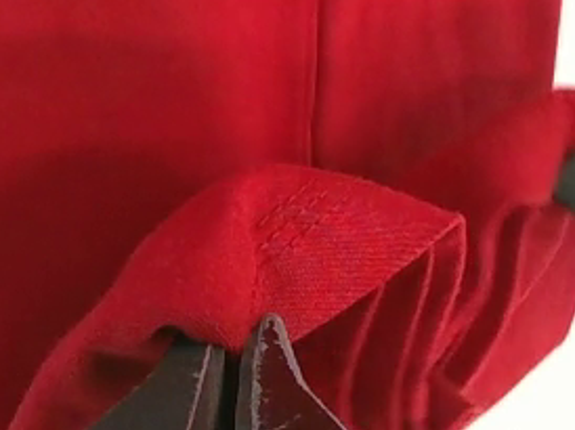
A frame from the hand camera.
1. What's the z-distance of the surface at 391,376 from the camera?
7.7 in
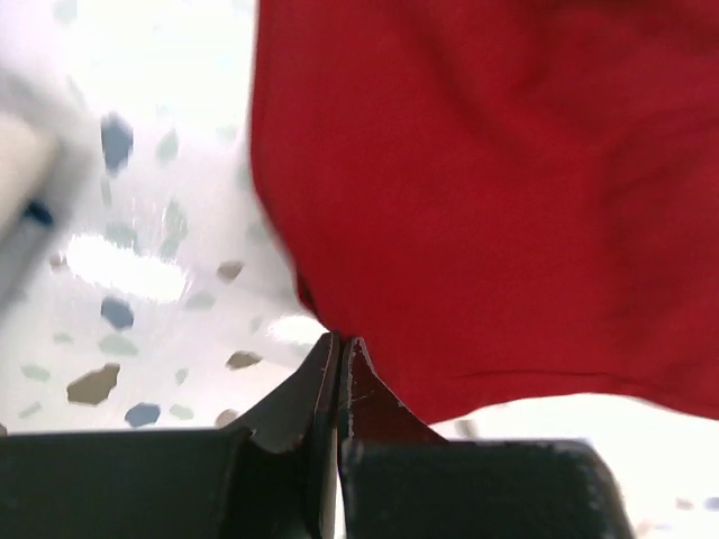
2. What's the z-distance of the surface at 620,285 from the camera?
9.6 in
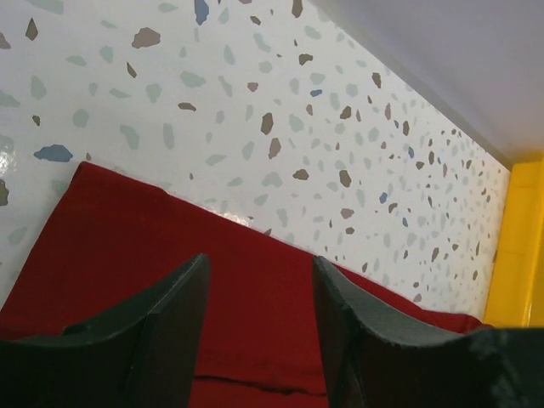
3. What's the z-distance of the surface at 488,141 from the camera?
22.0 in
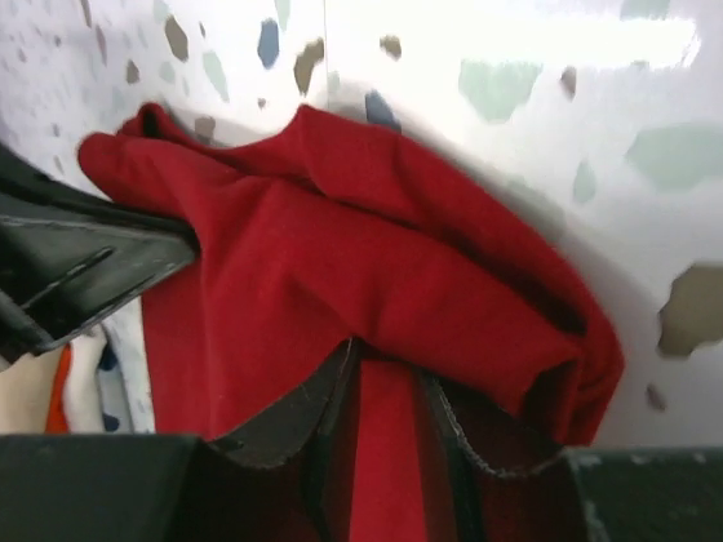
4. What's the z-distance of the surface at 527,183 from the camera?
4.3 in
